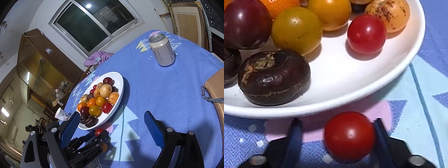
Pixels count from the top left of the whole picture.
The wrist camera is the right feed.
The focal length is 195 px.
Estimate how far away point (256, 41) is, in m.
0.123
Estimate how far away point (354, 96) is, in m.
0.102
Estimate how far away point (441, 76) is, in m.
0.165
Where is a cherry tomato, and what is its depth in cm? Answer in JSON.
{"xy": [349, 141], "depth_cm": 10.3}
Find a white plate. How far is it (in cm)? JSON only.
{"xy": [371, 86], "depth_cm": 10.6}
